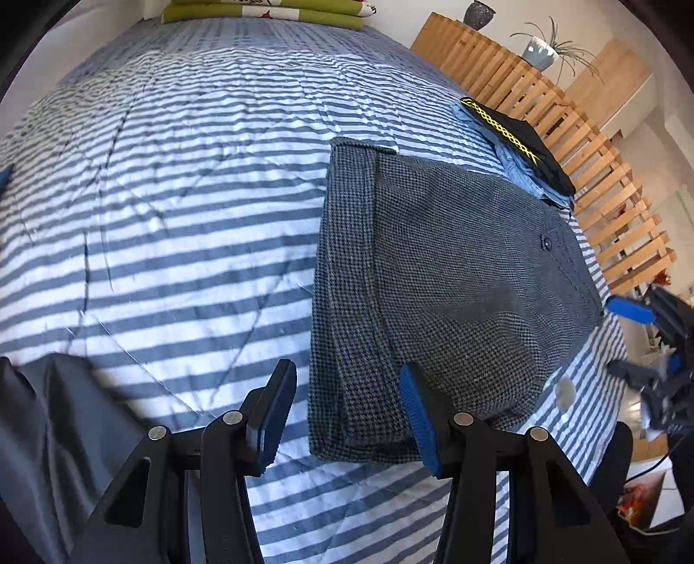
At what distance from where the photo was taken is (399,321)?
0.16 meters

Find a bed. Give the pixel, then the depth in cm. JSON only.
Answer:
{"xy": [174, 182], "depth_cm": 17.9}

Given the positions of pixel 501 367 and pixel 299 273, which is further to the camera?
pixel 299 273

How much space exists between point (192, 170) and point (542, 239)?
1.345ft

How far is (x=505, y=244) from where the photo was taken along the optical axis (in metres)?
0.24

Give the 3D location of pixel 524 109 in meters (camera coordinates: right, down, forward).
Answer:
(0.582, -0.615, 0.576)

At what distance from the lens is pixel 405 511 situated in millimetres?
142

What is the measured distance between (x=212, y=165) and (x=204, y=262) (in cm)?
10.1

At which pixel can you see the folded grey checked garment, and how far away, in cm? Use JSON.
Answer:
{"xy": [456, 278], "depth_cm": 20.2}

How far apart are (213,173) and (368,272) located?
0.530 ft

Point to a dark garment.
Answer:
(48, 417)

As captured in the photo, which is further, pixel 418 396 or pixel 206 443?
pixel 418 396

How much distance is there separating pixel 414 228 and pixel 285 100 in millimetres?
249

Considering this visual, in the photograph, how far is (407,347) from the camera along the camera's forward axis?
0.15m

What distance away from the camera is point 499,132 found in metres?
0.36

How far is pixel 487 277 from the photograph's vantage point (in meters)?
0.22

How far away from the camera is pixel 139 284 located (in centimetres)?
14.3

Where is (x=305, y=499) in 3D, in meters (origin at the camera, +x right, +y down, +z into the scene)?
(-0.026, 0.124, 0.129)

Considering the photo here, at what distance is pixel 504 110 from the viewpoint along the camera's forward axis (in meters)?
0.64
